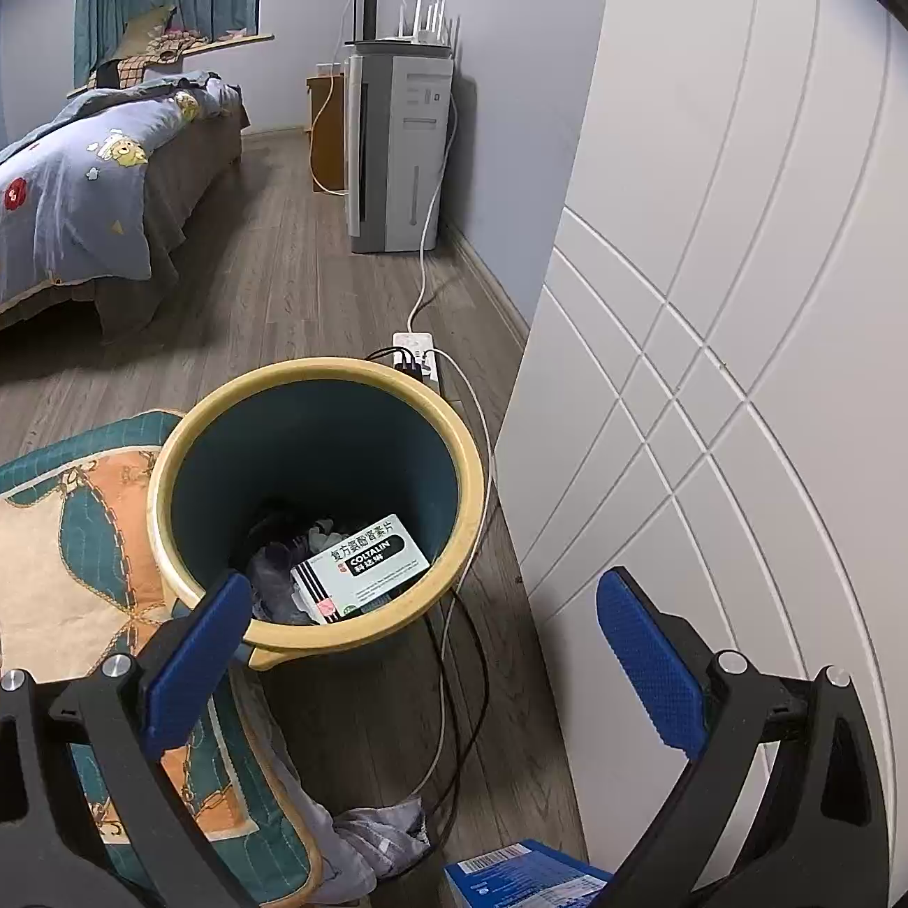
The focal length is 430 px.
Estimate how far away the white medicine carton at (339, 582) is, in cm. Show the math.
Physical span: about 13.6 cm
Edge pixels: (298, 605), (414, 541)
Span in pixels = sqrt((414 - 298)^2 + (605 - 541)^2) = 132 px
Depth = focal length * physical span / span in pixels = 430 * 13.6 / 132 = 44.3 cm
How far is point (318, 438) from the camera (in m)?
0.424
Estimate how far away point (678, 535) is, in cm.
24.5
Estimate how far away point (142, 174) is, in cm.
55.4
